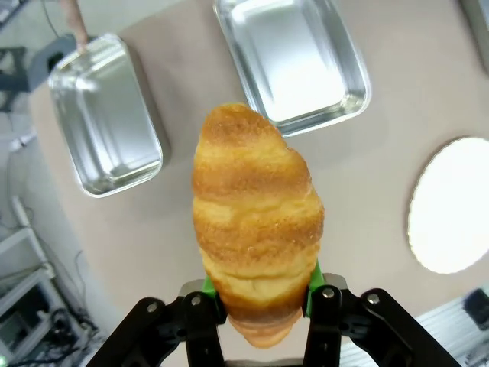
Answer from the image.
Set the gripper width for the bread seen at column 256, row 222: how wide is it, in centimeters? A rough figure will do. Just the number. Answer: 5
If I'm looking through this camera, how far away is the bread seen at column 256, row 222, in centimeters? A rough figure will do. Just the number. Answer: 10
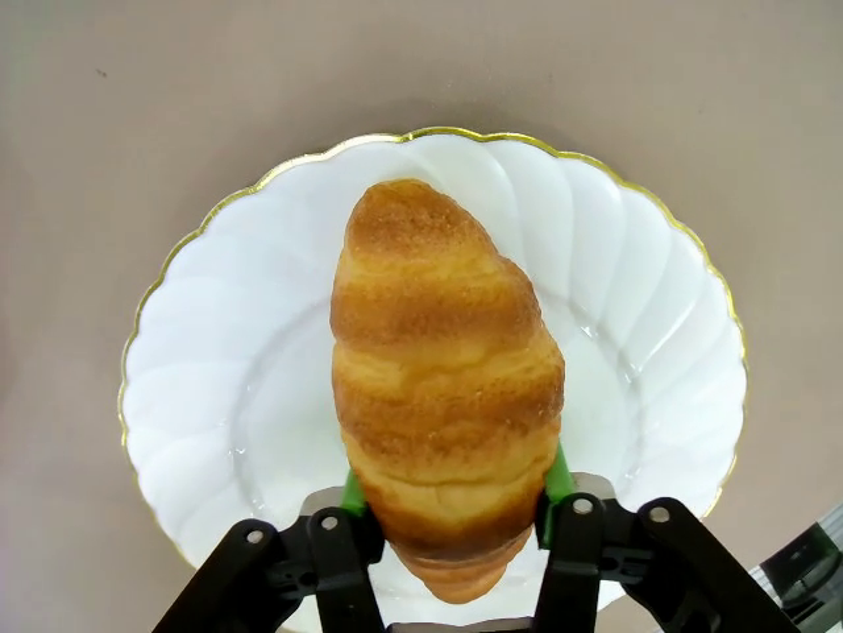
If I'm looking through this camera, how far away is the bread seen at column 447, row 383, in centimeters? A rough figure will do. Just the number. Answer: 10
